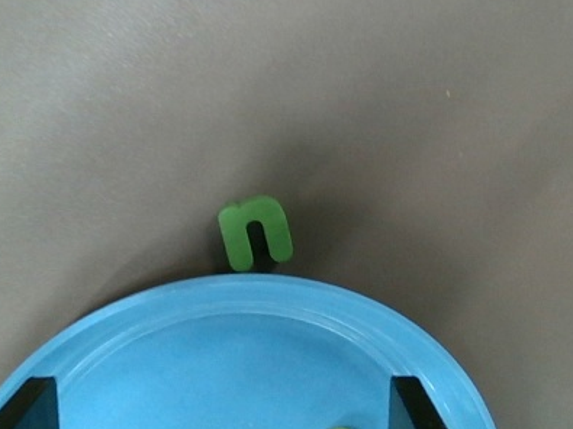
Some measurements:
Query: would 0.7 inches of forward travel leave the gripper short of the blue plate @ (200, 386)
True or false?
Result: True.
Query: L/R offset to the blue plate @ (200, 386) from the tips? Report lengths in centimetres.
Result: Left by 1.2 centimetres.
